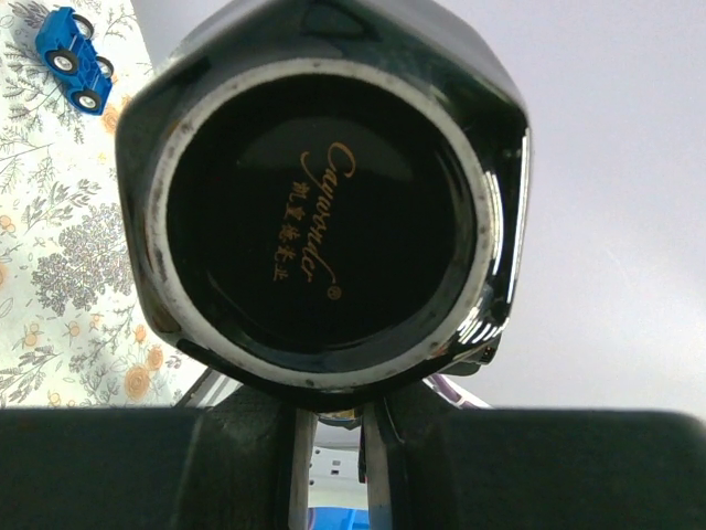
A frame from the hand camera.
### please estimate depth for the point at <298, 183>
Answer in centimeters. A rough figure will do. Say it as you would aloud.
eight centimetres

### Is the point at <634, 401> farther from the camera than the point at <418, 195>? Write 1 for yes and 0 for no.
1

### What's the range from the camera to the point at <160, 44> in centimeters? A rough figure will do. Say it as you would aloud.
sixty-five centimetres

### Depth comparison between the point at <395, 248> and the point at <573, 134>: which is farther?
the point at <573, 134>

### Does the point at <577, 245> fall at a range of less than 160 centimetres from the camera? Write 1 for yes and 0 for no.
1

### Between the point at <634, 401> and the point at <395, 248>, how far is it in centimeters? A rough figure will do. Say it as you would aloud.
eighty-five centimetres

